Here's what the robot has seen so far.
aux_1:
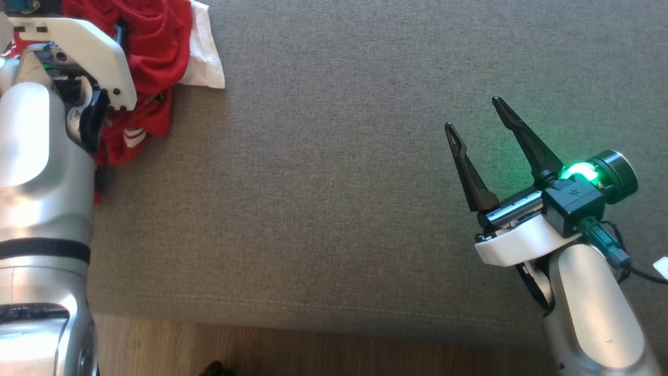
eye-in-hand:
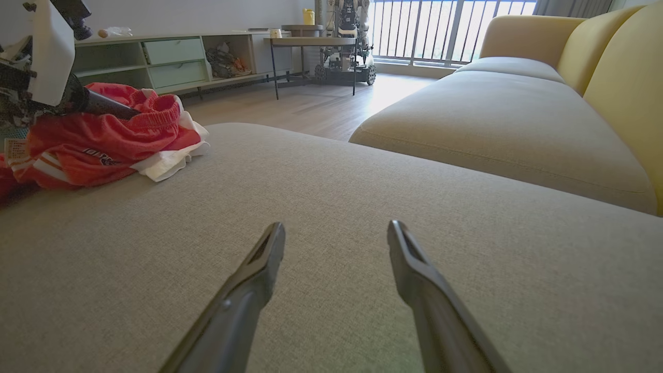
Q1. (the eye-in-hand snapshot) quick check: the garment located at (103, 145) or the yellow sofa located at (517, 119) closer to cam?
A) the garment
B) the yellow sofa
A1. A

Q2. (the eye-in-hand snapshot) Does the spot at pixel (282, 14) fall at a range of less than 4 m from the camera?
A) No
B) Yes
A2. B

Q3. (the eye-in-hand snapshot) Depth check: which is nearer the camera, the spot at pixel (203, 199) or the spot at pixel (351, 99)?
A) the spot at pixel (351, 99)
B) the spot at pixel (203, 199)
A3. B

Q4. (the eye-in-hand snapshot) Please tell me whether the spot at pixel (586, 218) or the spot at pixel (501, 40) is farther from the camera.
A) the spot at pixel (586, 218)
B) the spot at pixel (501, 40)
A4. B

